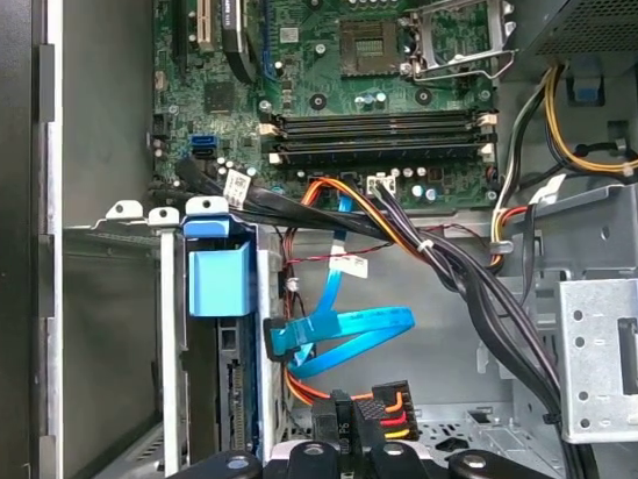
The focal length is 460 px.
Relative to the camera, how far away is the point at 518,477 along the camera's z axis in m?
0.101

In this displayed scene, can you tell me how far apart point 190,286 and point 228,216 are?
32mm

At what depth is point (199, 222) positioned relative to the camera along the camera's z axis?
180 mm

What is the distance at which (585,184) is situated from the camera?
12.38 inches

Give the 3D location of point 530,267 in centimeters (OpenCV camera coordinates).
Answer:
(11.5, 1.6, 25.1)

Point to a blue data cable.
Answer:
(348, 330)

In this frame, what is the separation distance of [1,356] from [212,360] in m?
0.076

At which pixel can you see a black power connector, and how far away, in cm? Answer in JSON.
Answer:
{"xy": [394, 413], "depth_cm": 18.4}

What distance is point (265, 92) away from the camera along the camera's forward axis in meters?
0.332

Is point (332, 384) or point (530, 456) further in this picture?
point (332, 384)

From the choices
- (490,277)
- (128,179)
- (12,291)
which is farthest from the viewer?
(128,179)

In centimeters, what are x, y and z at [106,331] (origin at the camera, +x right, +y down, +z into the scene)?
(-12.0, 5.2, 25.8)

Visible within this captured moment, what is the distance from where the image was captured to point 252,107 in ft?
1.089

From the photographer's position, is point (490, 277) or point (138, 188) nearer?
point (490, 277)

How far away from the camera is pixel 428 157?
316 millimetres

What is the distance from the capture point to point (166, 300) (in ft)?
0.611

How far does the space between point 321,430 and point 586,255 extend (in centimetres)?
15.5

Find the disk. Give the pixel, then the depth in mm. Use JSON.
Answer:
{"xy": [230, 388], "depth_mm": 187}

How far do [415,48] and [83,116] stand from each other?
224mm

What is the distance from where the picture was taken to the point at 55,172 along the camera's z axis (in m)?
0.178
